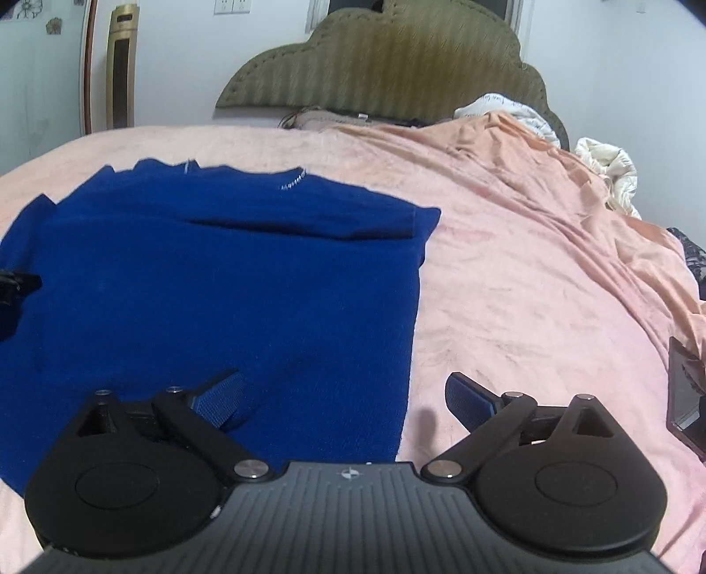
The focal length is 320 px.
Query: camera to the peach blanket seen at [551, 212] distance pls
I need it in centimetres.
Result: Estimated at 42.9 cm.
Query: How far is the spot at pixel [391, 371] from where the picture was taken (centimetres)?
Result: Close to 18.0 cm.
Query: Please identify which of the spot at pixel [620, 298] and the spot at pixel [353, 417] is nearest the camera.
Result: The spot at pixel [353, 417] is closer to the camera.
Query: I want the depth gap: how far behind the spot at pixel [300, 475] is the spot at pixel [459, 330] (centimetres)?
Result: Something like 16.7 cm.
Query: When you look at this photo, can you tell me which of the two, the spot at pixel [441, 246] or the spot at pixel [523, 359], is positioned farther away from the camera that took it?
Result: That's the spot at pixel [441, 246].
